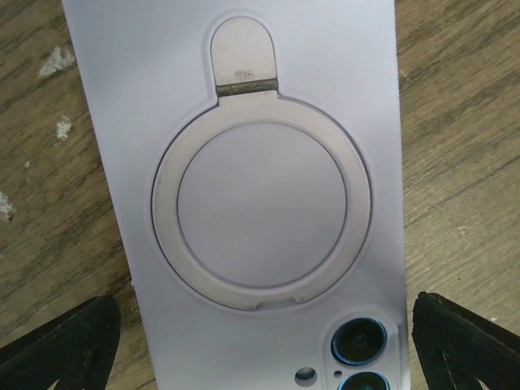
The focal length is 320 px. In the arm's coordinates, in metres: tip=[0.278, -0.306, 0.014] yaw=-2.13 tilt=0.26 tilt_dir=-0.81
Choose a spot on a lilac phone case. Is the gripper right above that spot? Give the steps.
Lilac phone case: pixel (244, 162)
Spot straight below the gripper: (265, 313)
Error right in the picture ≈ -0.005 m
Error up in the picture ≈ 0.045 m
Picture right, in the arm's axes = (cos(yaw), sin(yaw)) = (cos(-2.13), sin(-2.13)) = (-0.531, -0.848)
Picture up, in the arm's axes = (-sin(yaw), cos(yaw)) = (0.848, -0.531)
Move = error right × picture right + error up × picture up = -0.005 × (-0.531, -0.848) + 0.045 × (0.848, -0.531) = (0.041, -0.020) m
Target = tip + move = (0.278, -0.306) + (0.041, -0.020) = (0.319, -0.326) m
Length of the move = √(0.041² + (-0.020)²) = 0.046 m
Lined up (within 0.02 m)? 0.046 ≥ 0.02, so no
